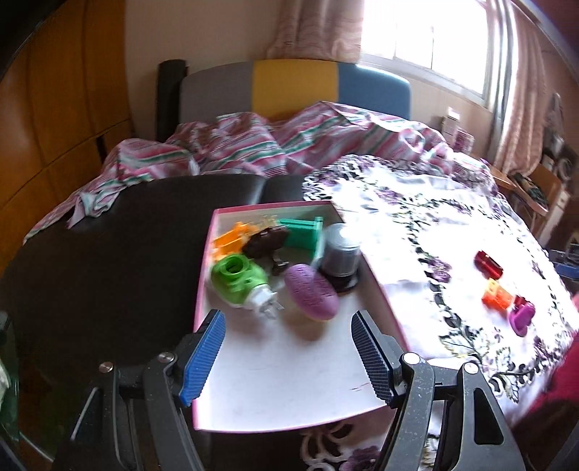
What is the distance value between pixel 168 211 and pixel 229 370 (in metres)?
0.343

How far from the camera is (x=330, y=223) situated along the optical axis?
34.7 cm

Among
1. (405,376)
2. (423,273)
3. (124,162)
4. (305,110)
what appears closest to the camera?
(405,376)

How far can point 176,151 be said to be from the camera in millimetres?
556

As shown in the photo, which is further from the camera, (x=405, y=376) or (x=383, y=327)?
(x=383, y=327)

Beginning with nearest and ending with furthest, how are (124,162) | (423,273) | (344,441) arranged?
(344,441) < (423,273) < (124,162)

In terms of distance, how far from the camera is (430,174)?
52.6 centimetres

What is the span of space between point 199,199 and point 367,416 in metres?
0.456

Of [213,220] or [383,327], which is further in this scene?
[213,220]

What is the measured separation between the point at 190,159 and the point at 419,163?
2.186 ft

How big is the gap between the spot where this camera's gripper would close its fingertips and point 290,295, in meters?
0.102

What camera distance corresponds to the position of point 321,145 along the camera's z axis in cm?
65.6

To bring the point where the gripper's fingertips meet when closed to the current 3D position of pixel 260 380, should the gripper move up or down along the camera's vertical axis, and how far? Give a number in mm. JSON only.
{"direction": "down", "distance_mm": 81}

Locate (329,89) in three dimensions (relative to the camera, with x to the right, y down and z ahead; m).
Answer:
(0.181, -0.717, 0.769)

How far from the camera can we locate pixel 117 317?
0.222 m

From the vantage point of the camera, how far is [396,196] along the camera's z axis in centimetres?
44.4

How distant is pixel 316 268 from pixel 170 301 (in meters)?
0.187

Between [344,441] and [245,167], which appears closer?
[344,441]

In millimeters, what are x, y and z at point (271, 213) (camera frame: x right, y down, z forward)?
(-25, -62, 343)

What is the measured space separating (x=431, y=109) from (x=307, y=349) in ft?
5.056

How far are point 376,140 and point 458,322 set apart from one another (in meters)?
0.569

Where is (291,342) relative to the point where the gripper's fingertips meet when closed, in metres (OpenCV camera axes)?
(0.004, 0.053, 0.078)

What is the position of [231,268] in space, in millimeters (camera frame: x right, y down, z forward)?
(-62, 16, 239)

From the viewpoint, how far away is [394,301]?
9.78 inches

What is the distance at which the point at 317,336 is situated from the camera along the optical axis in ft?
0.700

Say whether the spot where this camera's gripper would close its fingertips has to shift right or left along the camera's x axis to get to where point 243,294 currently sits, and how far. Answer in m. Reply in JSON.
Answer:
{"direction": "left", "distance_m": 0.043}

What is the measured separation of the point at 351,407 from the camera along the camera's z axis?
158mm
